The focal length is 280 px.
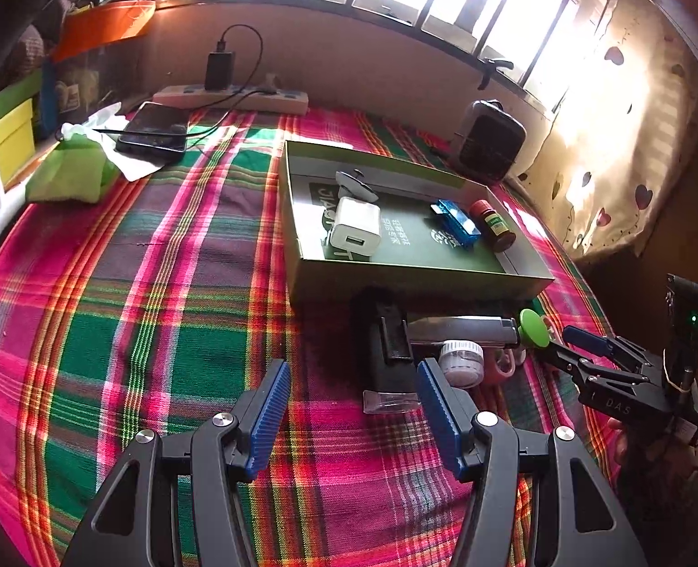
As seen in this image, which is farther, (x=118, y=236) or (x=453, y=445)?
(x=118, y=236)

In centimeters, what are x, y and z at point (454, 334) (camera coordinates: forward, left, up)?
(15.8, -6.4, -3.1)

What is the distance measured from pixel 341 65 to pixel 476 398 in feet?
1.87

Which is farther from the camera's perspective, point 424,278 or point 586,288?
point 586,288

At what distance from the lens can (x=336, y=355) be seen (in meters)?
0.15

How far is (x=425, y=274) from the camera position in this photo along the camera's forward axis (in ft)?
0.53

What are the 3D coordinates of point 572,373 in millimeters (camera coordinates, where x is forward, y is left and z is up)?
(158, -175, -69)

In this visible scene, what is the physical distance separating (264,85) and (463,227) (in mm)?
381

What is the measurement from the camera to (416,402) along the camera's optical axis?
4.83 inches

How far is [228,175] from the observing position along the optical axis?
8.51 inches

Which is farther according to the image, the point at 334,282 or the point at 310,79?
the point at 310,79

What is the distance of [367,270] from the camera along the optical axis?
14.7cm

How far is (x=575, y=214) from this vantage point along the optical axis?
487mm

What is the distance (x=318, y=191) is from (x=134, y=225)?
157 millimetres

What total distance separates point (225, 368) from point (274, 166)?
0.20 meters

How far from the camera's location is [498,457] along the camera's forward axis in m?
0.06

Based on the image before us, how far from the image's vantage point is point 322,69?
420mm

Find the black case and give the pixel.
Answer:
(387, 347)
